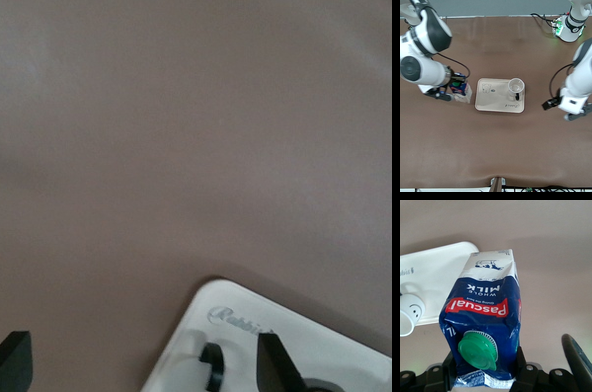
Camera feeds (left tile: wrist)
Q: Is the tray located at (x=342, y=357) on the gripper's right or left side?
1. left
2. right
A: 2
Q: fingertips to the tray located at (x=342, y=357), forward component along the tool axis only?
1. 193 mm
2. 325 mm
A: 2
